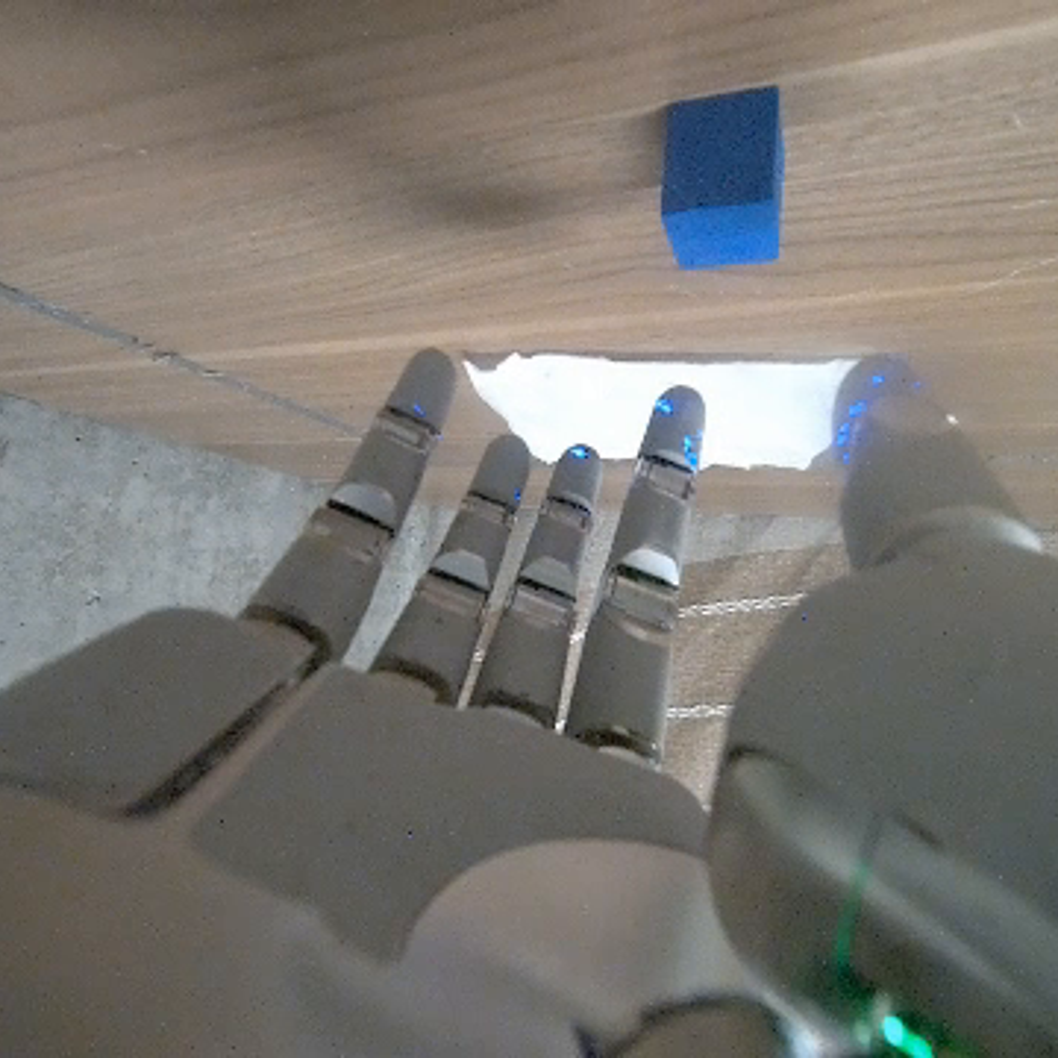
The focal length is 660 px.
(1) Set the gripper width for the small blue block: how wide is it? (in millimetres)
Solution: 25 mm
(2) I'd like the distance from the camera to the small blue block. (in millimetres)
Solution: 146 mm
